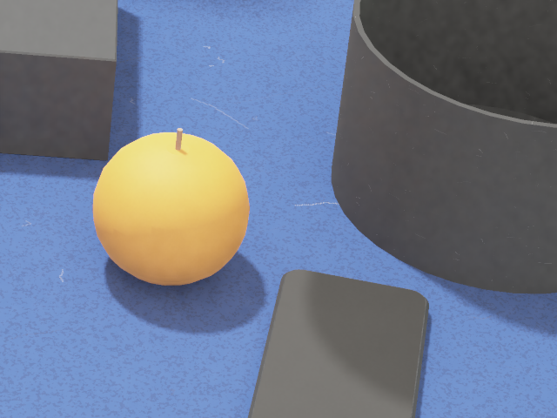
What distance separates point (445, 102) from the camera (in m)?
0.85

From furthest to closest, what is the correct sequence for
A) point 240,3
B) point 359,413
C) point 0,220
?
point 240,3 → point 0,220 → point 359,413

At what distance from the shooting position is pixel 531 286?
896mm

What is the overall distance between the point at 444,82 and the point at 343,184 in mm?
116

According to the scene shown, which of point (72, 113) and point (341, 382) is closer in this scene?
point (341, 382)

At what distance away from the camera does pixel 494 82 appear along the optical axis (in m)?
1.02

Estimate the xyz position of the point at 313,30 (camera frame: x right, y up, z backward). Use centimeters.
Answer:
(2.0, 10.2, -108.1)

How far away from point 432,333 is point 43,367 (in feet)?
0.59

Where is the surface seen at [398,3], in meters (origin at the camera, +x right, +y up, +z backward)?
(0.061, 0.105, -0.968)

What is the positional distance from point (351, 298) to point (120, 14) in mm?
281

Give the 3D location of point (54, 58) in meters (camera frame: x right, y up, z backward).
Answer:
(-0.107, 0.072, -0.910)

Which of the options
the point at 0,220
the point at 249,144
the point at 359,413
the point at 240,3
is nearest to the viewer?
the point at 359,413

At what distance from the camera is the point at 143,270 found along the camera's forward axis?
843mm

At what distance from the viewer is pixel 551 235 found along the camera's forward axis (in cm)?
87.9

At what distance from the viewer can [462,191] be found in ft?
2.85

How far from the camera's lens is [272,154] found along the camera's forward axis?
970 mm

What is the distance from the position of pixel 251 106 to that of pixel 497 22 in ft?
0.45

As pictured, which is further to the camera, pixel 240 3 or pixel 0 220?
pixel 240 3

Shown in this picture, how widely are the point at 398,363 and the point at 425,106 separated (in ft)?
0.39

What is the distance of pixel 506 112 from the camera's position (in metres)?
1.02

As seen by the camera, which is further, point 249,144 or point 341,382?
point 249,144

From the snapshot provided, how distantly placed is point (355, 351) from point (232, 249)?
0.237ft

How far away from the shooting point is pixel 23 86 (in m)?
0.92
